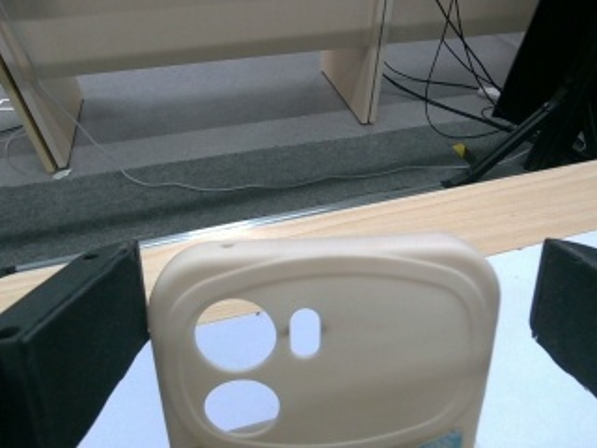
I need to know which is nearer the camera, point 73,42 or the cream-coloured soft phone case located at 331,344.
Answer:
The cream-coloured soft phone case located at 331,344 is closest.
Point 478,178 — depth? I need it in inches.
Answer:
Point 478,178 sits about 53.0 inches away.
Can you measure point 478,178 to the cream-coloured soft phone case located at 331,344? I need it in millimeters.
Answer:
Around 1399 millimeters, point to point.
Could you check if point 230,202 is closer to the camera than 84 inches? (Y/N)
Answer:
Y
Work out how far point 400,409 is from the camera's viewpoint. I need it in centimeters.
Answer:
Maybe 10.3 centimeters.
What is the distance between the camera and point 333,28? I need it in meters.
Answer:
Maybe 1.387 meters.
